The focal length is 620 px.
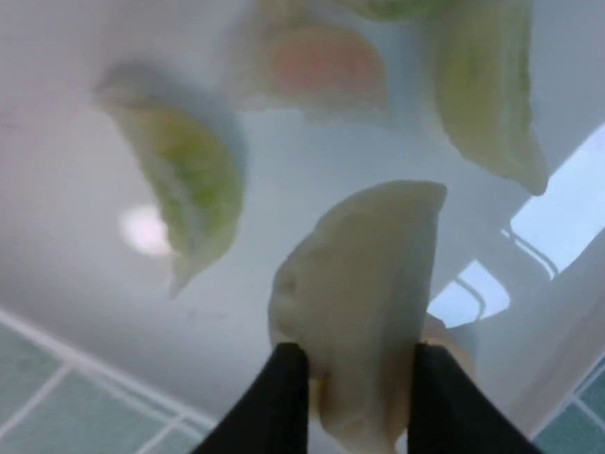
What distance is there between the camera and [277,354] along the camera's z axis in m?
0.109

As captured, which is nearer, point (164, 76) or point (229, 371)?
point (164, 76)

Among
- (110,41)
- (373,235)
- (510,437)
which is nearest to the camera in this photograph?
(510,437)

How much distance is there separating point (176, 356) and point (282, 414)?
11.1 centimetres

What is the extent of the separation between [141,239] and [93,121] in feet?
0.113

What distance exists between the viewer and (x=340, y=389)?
113 millimetres

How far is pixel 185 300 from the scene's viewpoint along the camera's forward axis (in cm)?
18.9

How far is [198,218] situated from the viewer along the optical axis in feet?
0.574

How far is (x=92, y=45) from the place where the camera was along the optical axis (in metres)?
0.165

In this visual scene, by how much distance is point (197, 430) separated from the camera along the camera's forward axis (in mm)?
209

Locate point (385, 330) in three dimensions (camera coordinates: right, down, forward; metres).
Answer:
(0.015, 0.019, 0.113)

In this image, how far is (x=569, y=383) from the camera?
0.210 metres

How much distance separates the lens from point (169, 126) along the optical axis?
167 millimetres

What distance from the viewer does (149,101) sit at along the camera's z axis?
16.9cm

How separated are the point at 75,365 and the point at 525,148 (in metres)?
0.154

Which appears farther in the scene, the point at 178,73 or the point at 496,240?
the point at 496,240

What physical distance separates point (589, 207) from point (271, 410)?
15.9cm

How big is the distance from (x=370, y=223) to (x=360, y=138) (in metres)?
0.072

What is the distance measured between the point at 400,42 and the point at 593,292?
0.371 feet

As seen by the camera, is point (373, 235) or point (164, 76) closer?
point (373, 235)

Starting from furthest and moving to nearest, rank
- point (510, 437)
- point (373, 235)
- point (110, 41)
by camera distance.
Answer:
point (110, 41), point (373, 235), point (510, 437)

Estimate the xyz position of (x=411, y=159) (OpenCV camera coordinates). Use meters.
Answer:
(0.034, -0.021, 0.190)

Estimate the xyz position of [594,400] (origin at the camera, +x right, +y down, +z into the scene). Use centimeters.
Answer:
(11.6, 6.9, 24.0)
